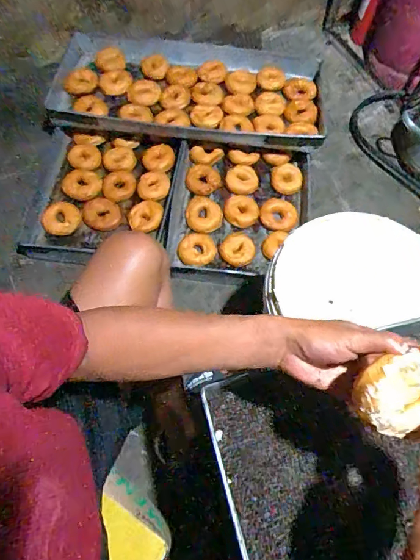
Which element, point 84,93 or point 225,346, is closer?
point 225,346

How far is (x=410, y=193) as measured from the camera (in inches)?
48.07

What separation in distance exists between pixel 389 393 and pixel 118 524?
50.8 centimetres

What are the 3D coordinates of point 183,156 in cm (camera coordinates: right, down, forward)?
(-8.0, -37.3, 118.4)

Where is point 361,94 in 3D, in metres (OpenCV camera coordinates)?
(0.545, -0.666, 1.412)

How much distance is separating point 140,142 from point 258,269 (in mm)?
549

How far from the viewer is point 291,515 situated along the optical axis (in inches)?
18.27

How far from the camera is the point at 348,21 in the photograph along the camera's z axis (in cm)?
157.2

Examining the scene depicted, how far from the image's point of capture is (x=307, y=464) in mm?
492

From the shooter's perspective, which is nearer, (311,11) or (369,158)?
(369,158)

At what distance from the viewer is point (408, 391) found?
34.1cm

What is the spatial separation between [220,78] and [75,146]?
518 mm

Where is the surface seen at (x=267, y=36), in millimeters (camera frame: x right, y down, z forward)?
(214, -913, 1474)

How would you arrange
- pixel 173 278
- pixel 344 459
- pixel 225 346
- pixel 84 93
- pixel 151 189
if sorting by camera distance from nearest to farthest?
1. pixel 225 346
2. pixel 344 459
3. pixel 173 278
4. pixel 151 189
5. pixel 84 93

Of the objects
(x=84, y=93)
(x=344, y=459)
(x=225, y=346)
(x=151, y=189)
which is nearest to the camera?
(x=225, y=346)

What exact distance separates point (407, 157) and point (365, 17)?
26.30 inches

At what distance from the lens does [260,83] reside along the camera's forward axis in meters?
1.29

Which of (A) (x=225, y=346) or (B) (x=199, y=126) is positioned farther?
(B) (x=199, y=126)

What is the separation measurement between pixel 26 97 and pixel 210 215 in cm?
63.8

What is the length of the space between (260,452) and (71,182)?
93.9cm

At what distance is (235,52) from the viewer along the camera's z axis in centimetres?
128.3

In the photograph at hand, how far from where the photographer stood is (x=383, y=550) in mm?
449

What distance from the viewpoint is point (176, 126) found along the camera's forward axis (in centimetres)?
115.8
